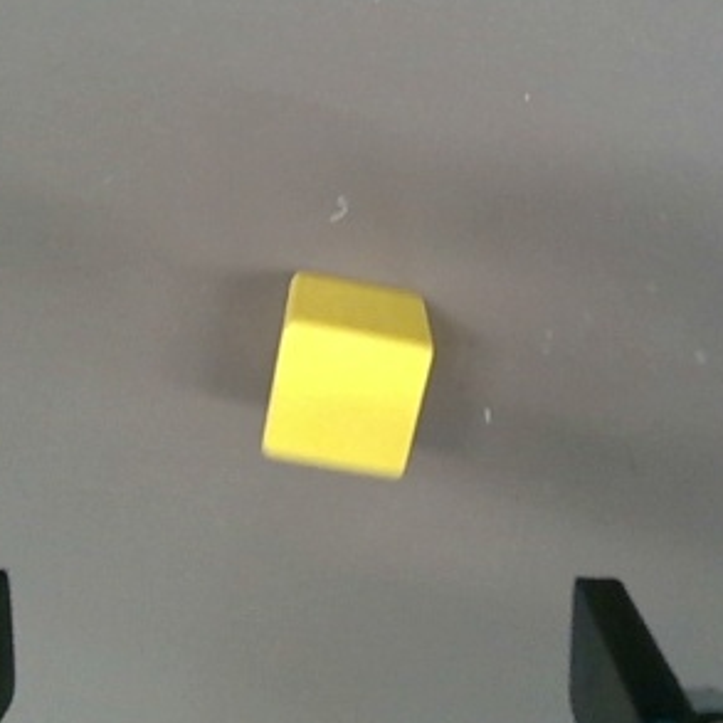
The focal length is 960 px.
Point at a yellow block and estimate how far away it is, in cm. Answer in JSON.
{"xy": [354, 359], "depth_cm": 31.0}
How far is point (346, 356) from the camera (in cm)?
30.9
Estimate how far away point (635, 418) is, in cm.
37.2
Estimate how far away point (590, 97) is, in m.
0.33
